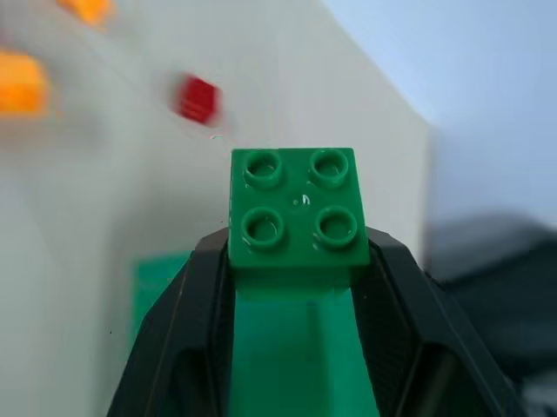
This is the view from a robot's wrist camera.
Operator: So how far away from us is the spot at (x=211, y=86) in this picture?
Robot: 12.0 in.
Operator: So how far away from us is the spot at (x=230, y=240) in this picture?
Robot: 3.0 in.
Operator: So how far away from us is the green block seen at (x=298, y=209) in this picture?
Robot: 3.1 in.
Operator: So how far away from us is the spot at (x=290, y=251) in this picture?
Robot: 2.9 in.
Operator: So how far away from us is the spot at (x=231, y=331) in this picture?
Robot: 3.1 in.
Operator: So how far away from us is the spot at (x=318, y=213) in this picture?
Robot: 3.1 in.
